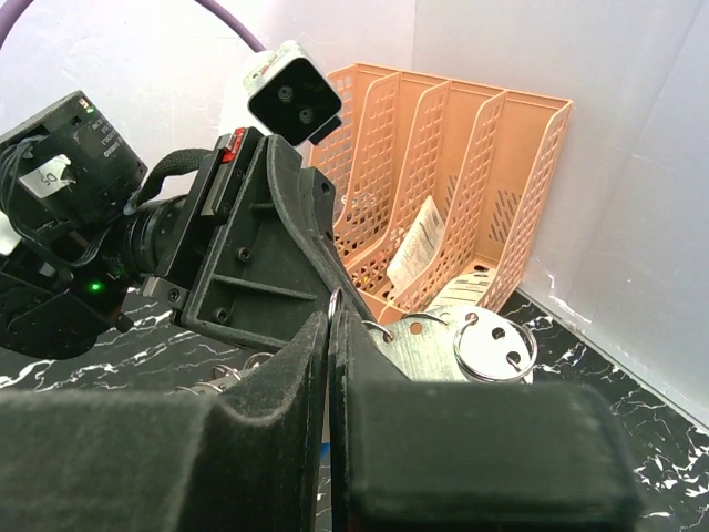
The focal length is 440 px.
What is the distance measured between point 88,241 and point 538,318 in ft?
1.827

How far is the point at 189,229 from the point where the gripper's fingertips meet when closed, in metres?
0.092

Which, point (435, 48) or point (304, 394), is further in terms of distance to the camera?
point (435, 48)

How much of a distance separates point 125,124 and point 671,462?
768 millimetres

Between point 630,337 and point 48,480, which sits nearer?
point 48,480

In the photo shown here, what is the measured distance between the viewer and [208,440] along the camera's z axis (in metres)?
0.039

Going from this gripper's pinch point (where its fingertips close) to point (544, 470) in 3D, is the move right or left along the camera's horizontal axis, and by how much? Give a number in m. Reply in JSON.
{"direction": "right", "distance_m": 0.021}

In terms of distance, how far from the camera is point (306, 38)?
25.70 inches

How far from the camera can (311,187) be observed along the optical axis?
0.742 feet

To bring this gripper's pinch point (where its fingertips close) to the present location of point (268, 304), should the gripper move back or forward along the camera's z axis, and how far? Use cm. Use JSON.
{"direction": "forward", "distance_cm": 3.9}

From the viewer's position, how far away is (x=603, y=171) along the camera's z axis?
1.727ft

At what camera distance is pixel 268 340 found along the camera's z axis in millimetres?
177

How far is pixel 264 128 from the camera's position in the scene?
238mm

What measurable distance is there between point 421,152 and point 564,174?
0.627 ft

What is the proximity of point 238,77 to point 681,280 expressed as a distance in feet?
1.658

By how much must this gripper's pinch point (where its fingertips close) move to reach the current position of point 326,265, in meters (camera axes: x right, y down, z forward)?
(-0.004, -0.019, 0.035)

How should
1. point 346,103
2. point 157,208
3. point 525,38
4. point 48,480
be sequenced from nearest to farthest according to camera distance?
point 48,480 → point 157,208 → point 525,38 → point 346,103

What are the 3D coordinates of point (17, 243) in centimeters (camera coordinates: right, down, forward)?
(-19.0, -1.5, 24.2)

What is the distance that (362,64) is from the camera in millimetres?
661

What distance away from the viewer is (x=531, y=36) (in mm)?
560

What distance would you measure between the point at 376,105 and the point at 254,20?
0.681 ft

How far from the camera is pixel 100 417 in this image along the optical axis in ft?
0.105

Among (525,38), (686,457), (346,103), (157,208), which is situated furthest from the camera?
(346,103)

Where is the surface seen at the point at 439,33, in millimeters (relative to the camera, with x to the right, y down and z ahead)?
(136, -383, 700)

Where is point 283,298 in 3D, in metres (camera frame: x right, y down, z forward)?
(-0.031, 0.012, 0.186)

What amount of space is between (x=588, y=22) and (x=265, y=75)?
450 mm
